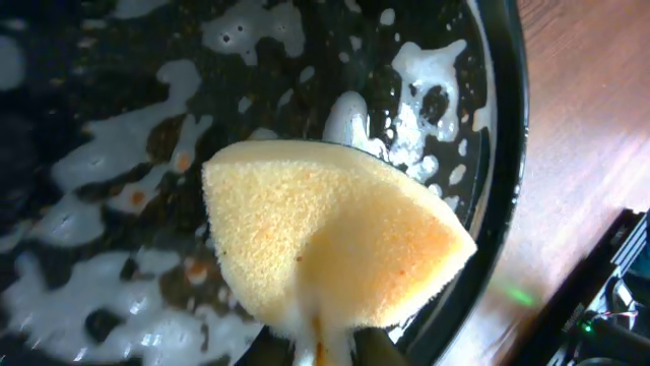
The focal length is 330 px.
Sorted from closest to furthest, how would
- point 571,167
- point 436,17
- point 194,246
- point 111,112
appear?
1. point 111,112
2. point 194,246
3. point 436,17
4. point 571,167

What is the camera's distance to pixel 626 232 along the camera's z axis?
44.0 cm

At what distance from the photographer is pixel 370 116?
19.4cm

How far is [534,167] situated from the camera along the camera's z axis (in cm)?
31.1

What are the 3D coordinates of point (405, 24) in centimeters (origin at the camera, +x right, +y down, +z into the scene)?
(4.7, -9.3, 19.3)

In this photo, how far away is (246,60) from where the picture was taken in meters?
0.152

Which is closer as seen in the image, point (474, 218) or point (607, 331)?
point (474, 218)

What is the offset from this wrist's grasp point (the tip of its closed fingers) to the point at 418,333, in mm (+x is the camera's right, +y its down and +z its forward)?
(74, 85, 164)

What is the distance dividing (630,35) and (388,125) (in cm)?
35.0

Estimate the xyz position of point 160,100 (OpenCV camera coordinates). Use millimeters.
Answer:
(-69, -35, 138)

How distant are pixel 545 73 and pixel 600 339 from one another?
0.307 meters

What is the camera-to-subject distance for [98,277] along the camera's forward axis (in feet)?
0.459

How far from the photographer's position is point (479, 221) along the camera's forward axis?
27.0 cm

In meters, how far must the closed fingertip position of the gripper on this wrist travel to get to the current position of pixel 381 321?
0.023

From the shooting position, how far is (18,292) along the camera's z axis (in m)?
0.127

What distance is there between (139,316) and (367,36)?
16.7cm

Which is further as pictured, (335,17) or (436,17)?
(436,17)

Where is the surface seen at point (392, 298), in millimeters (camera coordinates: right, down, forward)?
(16, 28, 79)

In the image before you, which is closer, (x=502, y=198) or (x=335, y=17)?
(x=335, y=17)

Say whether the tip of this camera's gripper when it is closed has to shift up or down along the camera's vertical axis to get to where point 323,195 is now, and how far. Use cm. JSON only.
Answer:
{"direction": "up", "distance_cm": 3.1}

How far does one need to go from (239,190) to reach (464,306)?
9.63 inches

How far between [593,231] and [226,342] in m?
0.461

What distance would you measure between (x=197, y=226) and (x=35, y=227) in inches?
2.35

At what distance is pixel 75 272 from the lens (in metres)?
0.135

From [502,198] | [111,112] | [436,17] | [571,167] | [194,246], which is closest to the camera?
[111,112]

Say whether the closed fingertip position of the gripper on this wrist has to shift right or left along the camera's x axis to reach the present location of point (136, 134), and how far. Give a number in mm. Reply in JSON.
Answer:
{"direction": "left", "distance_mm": 78}

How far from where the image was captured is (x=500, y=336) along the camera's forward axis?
0.081 m
